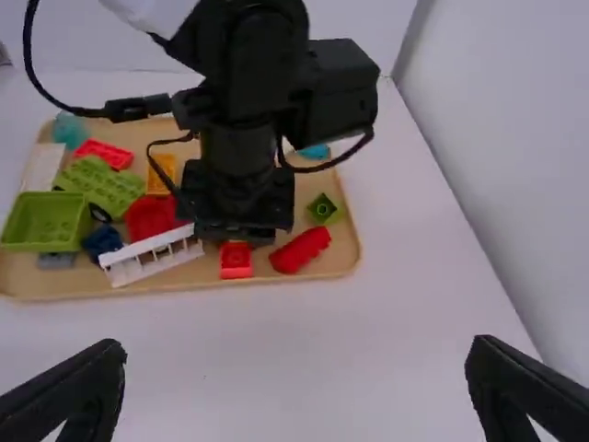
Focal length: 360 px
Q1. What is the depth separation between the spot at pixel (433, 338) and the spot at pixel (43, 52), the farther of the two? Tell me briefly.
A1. Roughly 0.166m.

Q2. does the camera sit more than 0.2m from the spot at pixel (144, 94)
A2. yes

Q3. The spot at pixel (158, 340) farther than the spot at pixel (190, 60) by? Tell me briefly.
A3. 0.170m, approximately.

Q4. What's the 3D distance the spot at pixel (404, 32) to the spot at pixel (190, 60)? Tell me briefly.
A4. Close to 0.564m.

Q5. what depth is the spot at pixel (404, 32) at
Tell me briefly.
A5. About 0.614m.

